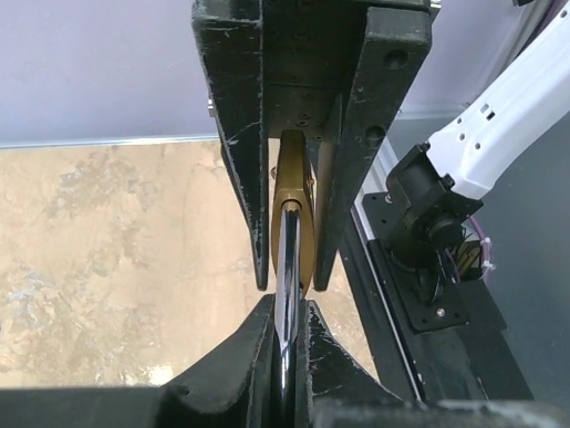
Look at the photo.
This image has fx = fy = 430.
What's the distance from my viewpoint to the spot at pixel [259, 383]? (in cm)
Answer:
8.0
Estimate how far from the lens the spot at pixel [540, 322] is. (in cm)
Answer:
47.2
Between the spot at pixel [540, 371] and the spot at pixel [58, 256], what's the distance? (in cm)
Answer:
54.1
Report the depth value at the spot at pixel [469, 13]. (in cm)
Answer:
61.1
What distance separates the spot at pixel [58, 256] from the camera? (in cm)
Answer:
48.8
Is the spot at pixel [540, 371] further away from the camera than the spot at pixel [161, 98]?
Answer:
No.
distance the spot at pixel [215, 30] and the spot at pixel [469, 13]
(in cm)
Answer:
60.2
